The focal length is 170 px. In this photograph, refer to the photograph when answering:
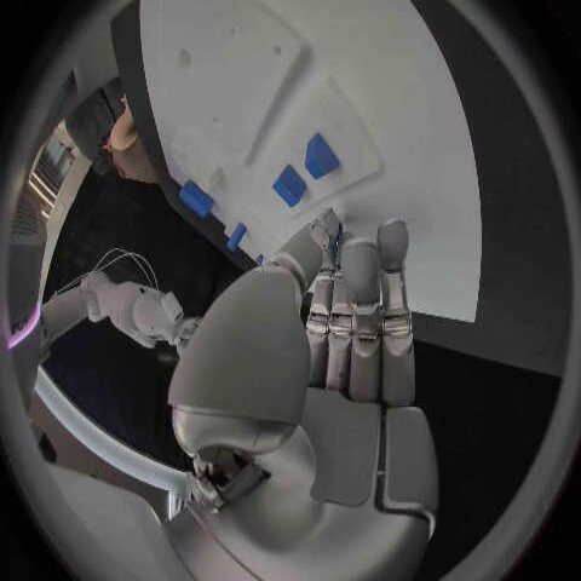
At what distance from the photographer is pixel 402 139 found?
0.06m

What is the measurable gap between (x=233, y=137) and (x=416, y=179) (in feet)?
0.46

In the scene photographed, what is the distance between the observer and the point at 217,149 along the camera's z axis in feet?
0.45

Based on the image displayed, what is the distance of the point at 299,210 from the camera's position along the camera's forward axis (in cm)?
14.7

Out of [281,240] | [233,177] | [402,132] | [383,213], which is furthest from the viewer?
[281,240]

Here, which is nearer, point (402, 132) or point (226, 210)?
point (402, 132)

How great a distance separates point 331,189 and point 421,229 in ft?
0.23

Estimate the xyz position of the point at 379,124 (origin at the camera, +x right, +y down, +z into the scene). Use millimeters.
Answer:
(46, -71, 62)

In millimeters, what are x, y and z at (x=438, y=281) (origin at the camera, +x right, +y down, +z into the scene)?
(132, -7, 113)

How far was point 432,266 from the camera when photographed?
0.356ft

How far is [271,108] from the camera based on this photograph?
7.7 cm

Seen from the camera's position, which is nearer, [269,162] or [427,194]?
[427,194]

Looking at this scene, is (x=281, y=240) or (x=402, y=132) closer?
(x=402, y=132)

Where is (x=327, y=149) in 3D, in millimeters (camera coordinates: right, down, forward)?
(20, -67, 82)

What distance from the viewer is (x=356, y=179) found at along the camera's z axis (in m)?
0.09

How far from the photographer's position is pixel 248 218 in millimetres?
221

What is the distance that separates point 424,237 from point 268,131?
0.436 feet

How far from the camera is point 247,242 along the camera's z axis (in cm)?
29.2

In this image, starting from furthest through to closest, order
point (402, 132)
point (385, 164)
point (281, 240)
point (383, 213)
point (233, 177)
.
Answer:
point (281, 240)
point (233, 177)
point (383, 213)
point (385, 164)
point (402, 132)

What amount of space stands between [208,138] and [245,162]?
0.05 metres

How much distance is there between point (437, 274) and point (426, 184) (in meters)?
0.07

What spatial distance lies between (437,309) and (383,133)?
15.3cm

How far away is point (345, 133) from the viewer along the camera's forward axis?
71 mm
